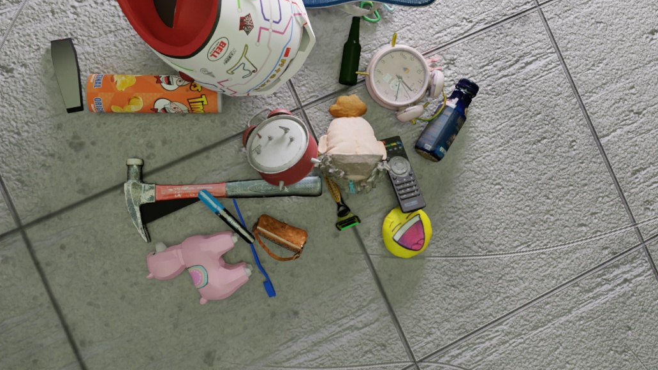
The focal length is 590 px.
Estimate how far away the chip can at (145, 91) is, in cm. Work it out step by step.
Opposite edges: (85, 93), (221, 95)
Real size across the view: about 22.6 cm
Size in the image = sqrt((221 - 85)^2 + (95 - 93)^2) = 136 px
Depth = focal length * real size / size in the image = 590 * 22.6 / 136 = 98.0 cm
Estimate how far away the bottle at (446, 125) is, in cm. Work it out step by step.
Opposite edges: (472, 81), (424, 157)
Real size across the view: about 16.2 cm
Size in the image = sqrt((472 - 424)^2 + (157 - 81)^2) = 90 px
Depth = focal length * real size / size in the image = 590 * 16.2 / 90 = 106.2 cm
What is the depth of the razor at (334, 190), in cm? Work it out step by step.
Opposite edges: (320, 155), (355, 225)
Real size across the view: about 13.8 cm
Size in the image = sqrt((355 - 320)^2 + (225 - 155)^2) = 78 px
Depth = focal length * real size / size in the image = 590 * 13.8 / 78 = 104.4 cm
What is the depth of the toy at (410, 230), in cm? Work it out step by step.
Opposite edges: (399, 208), (399, 257)
Real size across the view: about 8.7 cm
Size in the image = 257 - 208 = 49 px
Depth = focal length * real size / size in the image = 590 * 8.7 / 49 = 104.8 cm
